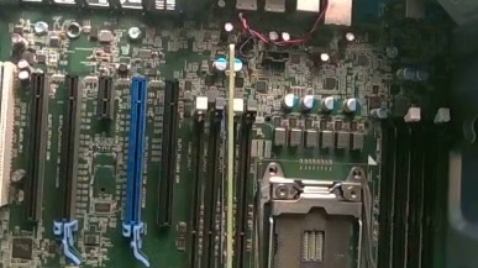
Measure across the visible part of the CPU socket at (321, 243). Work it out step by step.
Physical size ≈ 6.2 cm
Endpoints: (268, 243), (361, 243)
Size in the image = 361 − 268 = 93 px
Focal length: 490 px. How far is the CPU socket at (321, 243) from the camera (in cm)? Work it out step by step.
Distance = focal length × physical size / size in the image = 490 × 6.2 / 93 = 32.7 cm
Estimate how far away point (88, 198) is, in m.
0.31
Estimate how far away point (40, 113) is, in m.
0.30
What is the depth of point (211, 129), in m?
0.31
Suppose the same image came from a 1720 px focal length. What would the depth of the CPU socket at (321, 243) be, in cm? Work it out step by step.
Distance = focal length × physical size / size in the image = 1720 × 6.2 / 93 = 114.7 cm
